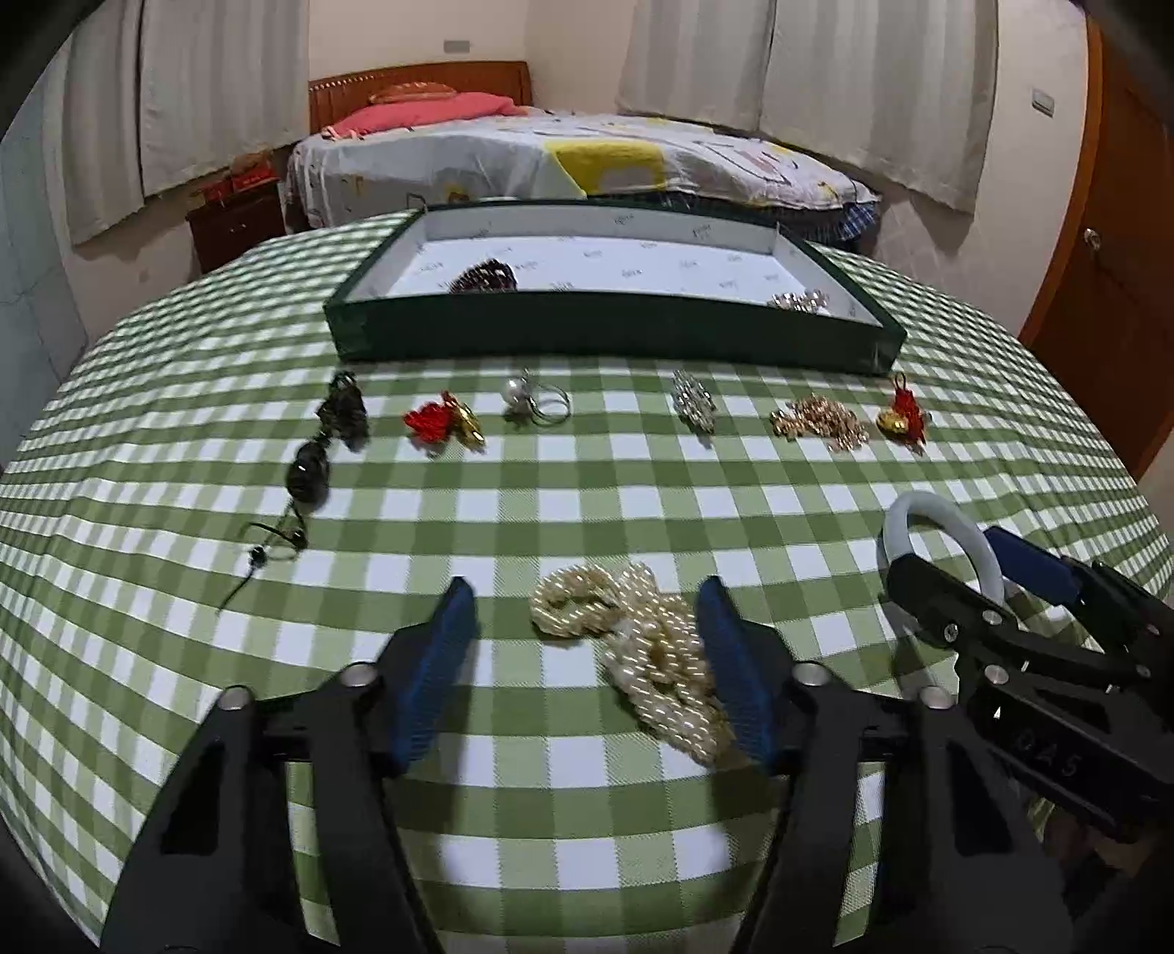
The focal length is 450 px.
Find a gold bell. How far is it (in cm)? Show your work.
Location: (467, 425)
Endpoints: (456, 398), (474, 448)
Size in pixels = √((474 − 456)² + (448 − 398)²) = 53 px
True size ≈ 2.1 cm
Depth = focal length × true size ÷ size in pixels = 450 × 2.1 ÷ 53 = 17.8 cm
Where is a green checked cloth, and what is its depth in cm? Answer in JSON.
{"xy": [552, 829], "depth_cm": 8.6}
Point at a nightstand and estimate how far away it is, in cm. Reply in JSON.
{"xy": [254, 216], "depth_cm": 134.8}
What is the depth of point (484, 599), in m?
0.13
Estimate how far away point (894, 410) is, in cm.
21.0
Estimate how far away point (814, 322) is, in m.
0.21
